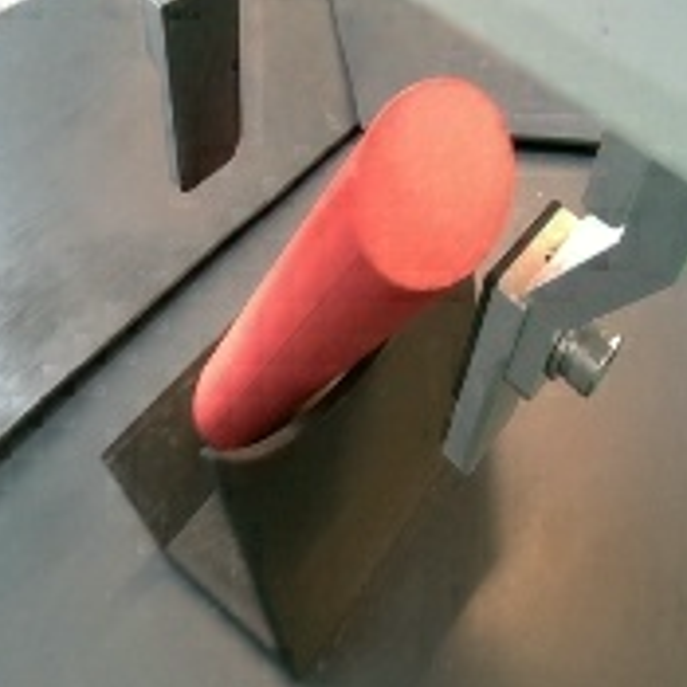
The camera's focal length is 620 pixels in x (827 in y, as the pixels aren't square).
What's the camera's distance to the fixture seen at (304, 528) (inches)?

~7in

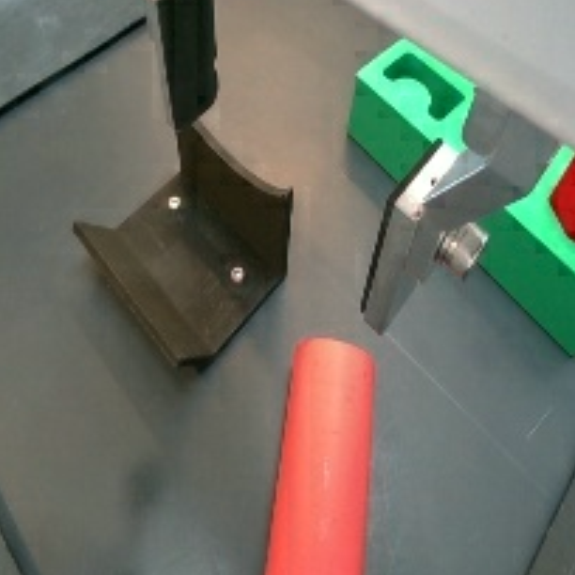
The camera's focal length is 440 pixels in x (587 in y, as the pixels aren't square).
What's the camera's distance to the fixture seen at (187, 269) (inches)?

~13in

